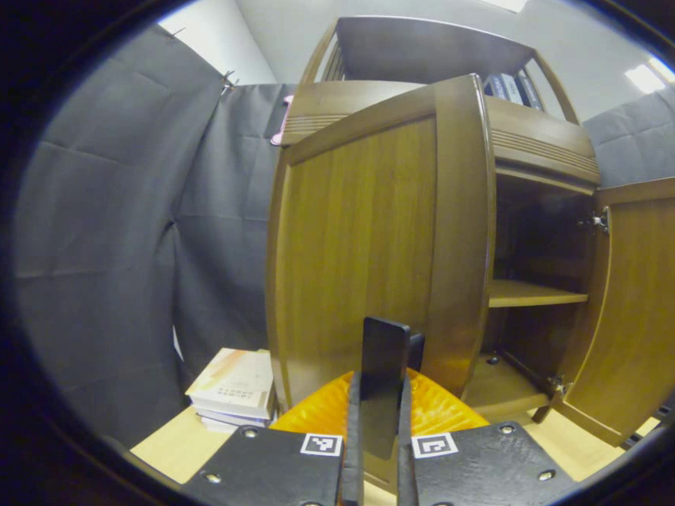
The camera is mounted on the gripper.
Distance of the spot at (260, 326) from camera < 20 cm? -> no
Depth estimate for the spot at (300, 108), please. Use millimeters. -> 177 mm
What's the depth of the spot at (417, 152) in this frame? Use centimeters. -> 11.3 cm
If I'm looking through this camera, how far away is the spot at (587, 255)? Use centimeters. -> 15.0 cm
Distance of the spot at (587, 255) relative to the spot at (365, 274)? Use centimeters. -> 23.0 cm
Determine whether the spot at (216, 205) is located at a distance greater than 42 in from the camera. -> no
